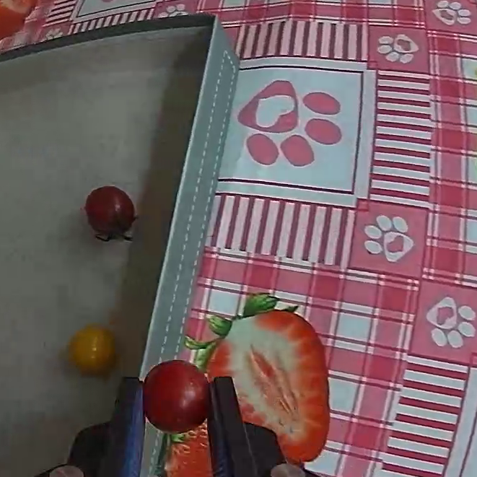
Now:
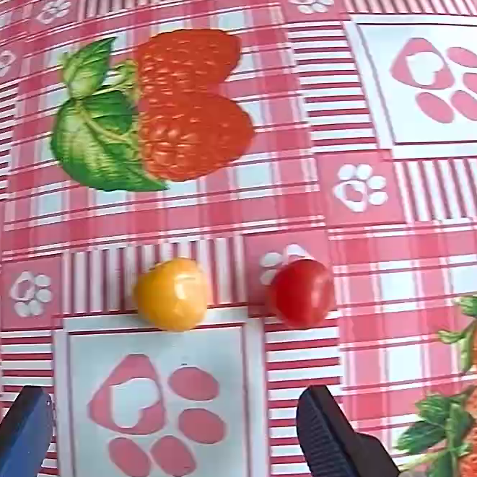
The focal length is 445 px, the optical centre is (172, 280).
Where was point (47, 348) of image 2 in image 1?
[460, 384]
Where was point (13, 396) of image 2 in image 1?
[409, 427]
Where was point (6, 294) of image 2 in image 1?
[423, 316]
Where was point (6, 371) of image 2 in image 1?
[405, 399]
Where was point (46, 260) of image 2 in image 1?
[473, 292]
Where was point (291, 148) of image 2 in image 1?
out of view
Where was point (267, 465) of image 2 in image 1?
out of view
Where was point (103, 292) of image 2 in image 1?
out of view
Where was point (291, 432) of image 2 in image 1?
out of view
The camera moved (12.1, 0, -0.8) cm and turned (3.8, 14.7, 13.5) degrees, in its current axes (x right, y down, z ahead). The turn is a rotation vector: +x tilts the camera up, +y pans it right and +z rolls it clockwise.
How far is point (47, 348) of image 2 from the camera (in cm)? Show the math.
Match in image 1: (460, 384)
Lens distortion: too large to triangulate
Estimated depth ≈ 16.2 cm
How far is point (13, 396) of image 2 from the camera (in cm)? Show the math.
Match in image 1: (409, 427)
Lens distortion: too large to triangulate
Estimated depth ≈ 16.3 cm
